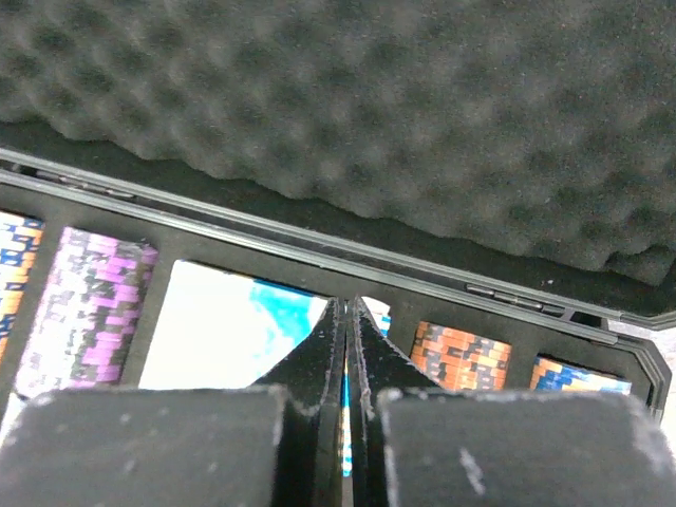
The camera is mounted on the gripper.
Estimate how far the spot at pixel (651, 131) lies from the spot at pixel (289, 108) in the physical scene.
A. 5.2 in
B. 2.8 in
A
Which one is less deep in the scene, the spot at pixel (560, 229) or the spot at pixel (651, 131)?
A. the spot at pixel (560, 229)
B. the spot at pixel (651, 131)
B
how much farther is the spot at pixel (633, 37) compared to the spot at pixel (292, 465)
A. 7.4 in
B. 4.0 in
B
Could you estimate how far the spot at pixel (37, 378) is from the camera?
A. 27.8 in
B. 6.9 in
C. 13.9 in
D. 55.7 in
B
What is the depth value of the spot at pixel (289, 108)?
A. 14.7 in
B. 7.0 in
B
